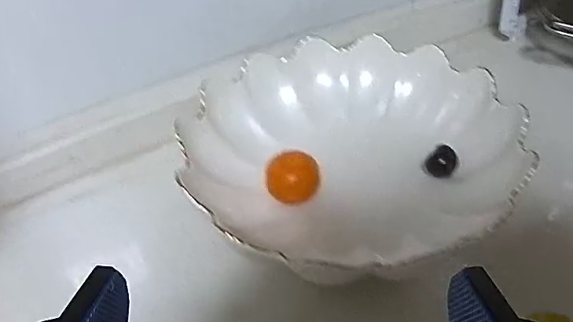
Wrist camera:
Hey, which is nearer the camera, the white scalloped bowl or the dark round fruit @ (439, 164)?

The dark round fruit is closest.

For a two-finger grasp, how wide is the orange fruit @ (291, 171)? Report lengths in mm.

43 mm or so.

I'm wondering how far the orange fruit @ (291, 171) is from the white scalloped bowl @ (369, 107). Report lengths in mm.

It's about 134 mm.

